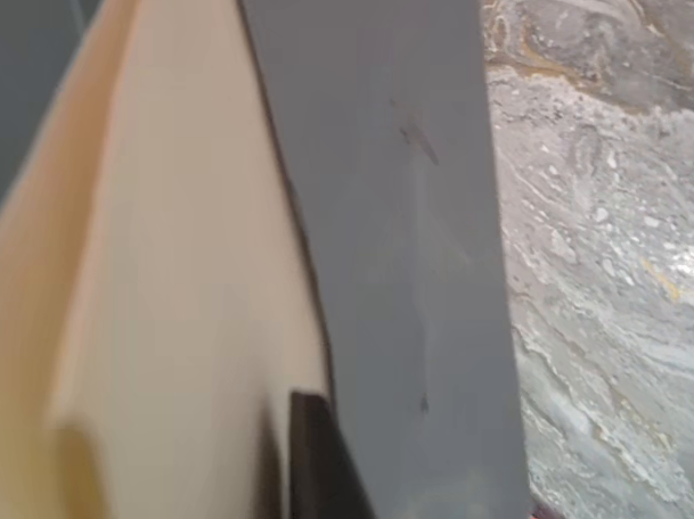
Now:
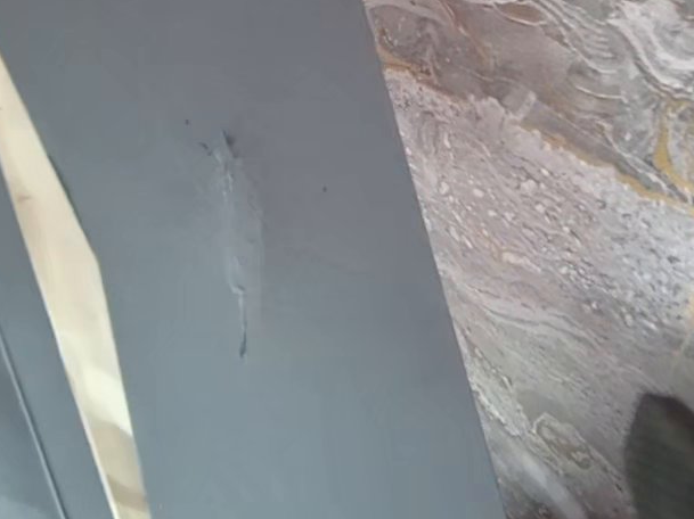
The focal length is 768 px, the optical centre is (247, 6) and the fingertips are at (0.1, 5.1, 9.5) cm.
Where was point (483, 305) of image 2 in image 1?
[642, 352]
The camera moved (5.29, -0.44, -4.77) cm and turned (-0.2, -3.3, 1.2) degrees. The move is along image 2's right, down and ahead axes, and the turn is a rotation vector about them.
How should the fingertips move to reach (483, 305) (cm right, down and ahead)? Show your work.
In image 1: (642, 352)
Lens distortion: small
With the camera's turn undone = (642, 352) rotated by (0.2, 3.3, -1.2) degrees = (706, 351)
Parallax in x = 706 - 483 = 223 px
Pixels from centre = 706 - 247 = 459 px
Depth = (focal length · move right - pixels from centre · move ahead) / parallax = (768 · 5.29 - 459 · (-4.77)) / 223 = (4062.72 - (-2189.43)) / 223 = 6252.15 / 223 = 28.0 cm
Right of the camera ≈ 8.6 cm
Down from the camera ≈ 10.2 cm
Offset = (right, down, depth) - fingertips = (8.6, 10.2, 28.0) - (0.1, 5.1, 9.5) = (8.5, 5.1, 18.5) cm
Would closing now pinch that exact spot? no
